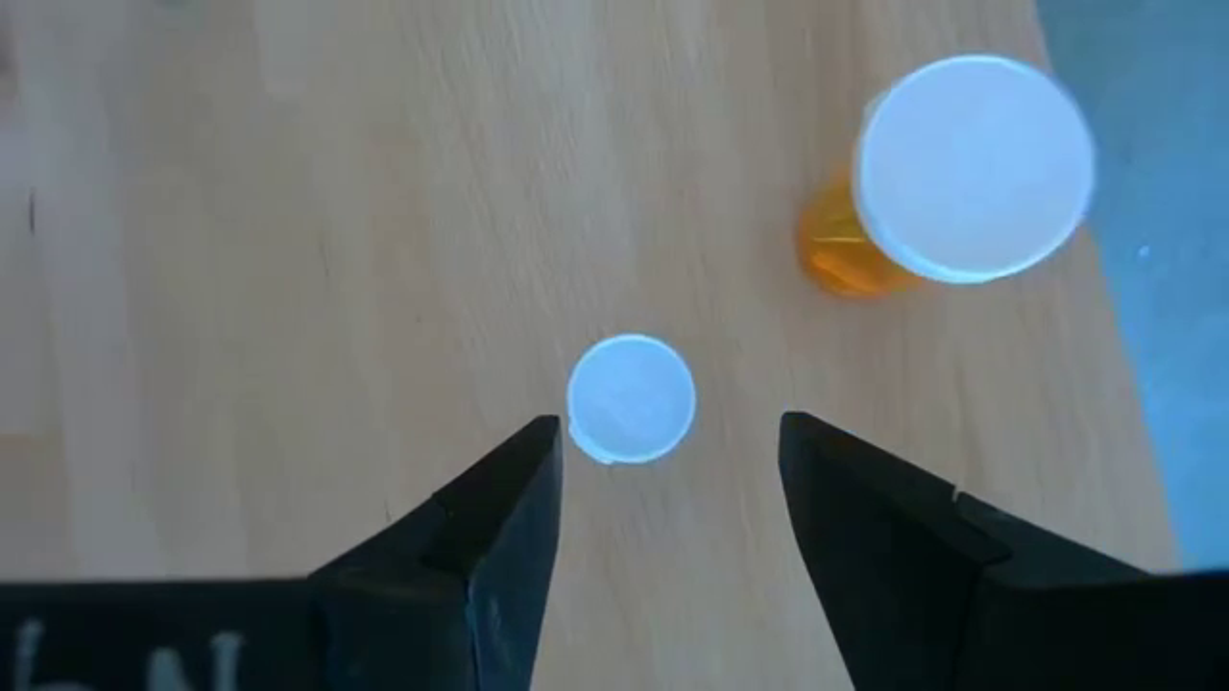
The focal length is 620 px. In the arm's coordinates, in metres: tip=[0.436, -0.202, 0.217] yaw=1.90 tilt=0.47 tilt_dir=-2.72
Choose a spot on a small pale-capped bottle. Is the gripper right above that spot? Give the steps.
Small pale-capped bottle: at (630, 400)
Where the gripper would land: (666, 443)
Offset right in the image ≈ -0.007 m
Offset up in the image ≈ 0.009 m
Image right, in the arm's axes = (cos(yaw), sin(yaw)) = (cos(1.90), sin(1.90)) = (-0.323, 0.946)
Image up, in the arm's axes = (-sin(yaw), cos(yaw)) = (-0.946, -0.323)
Move = offset right * image right + offset up * image up = -0.007 * (-0.323, 0.946) + 0.009 * (-0.946, -0.323) = (-0.006, -0.010) m
New position = tip + move = (0.436, -0.202) + (-0.006, -0.010) = (0.430, -0.212) m
Length of the move = sqrt((-0.006)^2 + (-0.010)^2) = 0.012 m
Lined up (within 0.02 m)? 0.012 < 0.02, so yes
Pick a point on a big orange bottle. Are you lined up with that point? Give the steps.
Big orange bottle: at (970, 177)
Where the gripper would land: (666, 443)
Offset right in the image ≈ 0.057 m
Offset up in the image ≈ 0.050 m
Image right, in the arm's axes = (cos(yaw), sin(yaw)) = (cos(1.90), sin(1.90)) = (-0.323, 0.946)
Image up, in the arm's axes = (-sin(yaw), cos(yaw)) = (-0.946, -0.323)
Move = offset right * image right + offset up * image up = 0.057 * (-0.323, 0.946) + 0.050 * (-0.946, -0.323) = (-0.066, 0.038) m
New position = tip + move = (0.436, -0.202) + (-0.066, 0.038) = (0.370, -0.164) m
Length of the move = sqrt((-0.066)^2 + 0.038^2) = 0.076 m
Lined up (within 0.02 m)? 0.076 >= 0.02, so no
